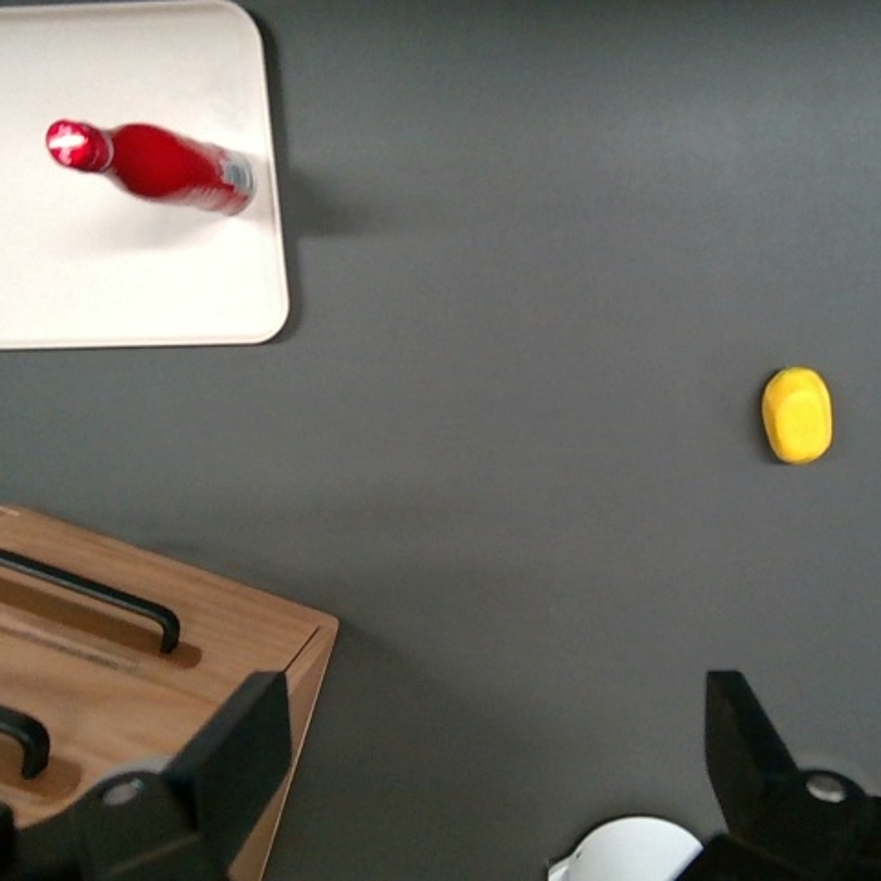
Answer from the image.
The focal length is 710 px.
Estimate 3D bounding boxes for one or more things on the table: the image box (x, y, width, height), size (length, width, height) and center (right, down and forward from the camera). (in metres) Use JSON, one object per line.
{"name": "yellow oval object", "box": [762, 367, 71, 97], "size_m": [0.075, 0.050, 0.041], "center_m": [0.290, -0.023, 0.552]}

